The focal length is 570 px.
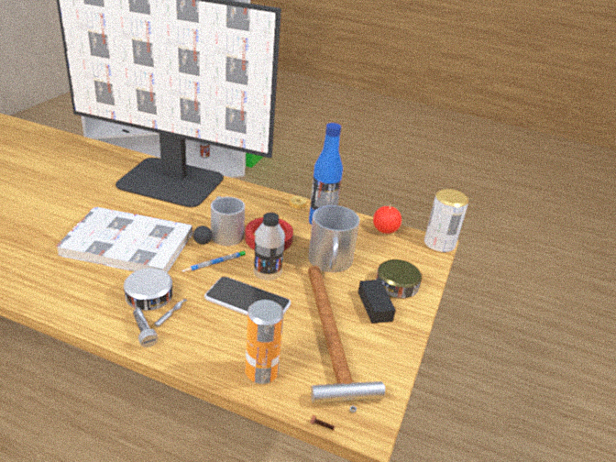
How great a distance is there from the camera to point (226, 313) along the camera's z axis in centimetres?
101.6

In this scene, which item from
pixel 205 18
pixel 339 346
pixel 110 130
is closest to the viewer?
pixel 339 346

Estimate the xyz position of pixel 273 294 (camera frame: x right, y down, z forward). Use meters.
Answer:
(-0.064, 0.118, 1.058)

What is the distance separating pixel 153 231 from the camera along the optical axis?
116.3 centimetres

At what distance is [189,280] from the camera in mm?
1081

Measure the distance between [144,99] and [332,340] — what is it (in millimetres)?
699

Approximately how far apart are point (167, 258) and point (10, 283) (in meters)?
0.285

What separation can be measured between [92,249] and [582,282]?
2148 millimetres

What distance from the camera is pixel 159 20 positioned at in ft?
3.796

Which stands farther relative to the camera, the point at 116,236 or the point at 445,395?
the point at 445,395

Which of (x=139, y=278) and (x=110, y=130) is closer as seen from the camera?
(x=139, y=278)

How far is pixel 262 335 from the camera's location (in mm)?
830

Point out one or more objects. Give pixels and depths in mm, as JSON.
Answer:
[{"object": "can", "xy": [148, 289], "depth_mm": 998}, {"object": "ball", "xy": [203, 235], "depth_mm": 1153}]

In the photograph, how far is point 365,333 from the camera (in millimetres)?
1010

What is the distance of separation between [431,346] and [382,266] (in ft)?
3.610

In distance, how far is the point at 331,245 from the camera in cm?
110.5

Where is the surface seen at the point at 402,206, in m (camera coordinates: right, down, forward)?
(0.476, -0.122, 2.915)

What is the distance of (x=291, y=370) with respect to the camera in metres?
0.922
